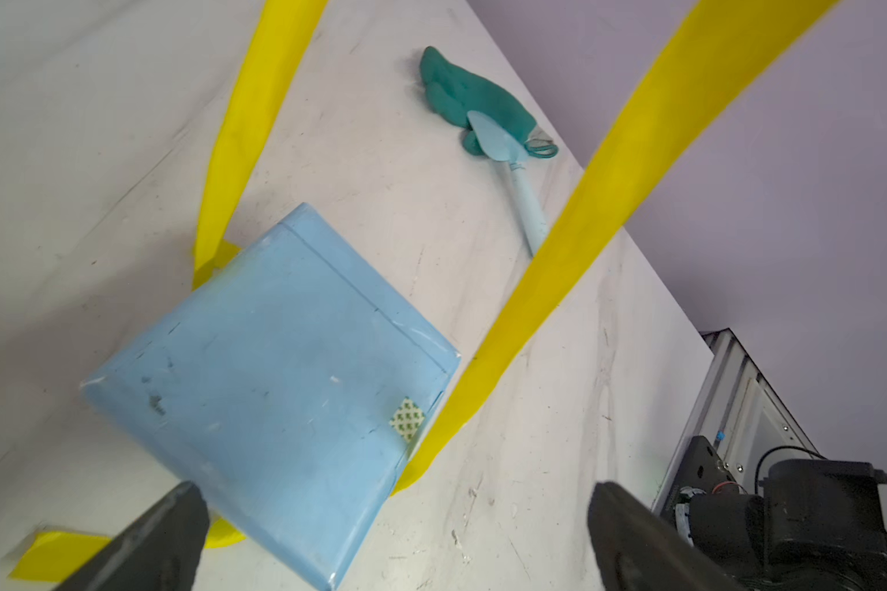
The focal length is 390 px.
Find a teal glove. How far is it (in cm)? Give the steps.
Position in the image: (456, 91)
Opposite edges: (420, 72), (556, 153)
Size in the image = √((556 − 420)² + (153 − 72)²) = 158 px
Real size ≈ 20.4 cm
Depth = focal length × real size / size in the image = 390 × 20.4 / 158 = 50.4 cm
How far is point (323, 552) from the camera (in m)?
0.17
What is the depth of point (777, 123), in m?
0.46
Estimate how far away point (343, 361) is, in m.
0.21
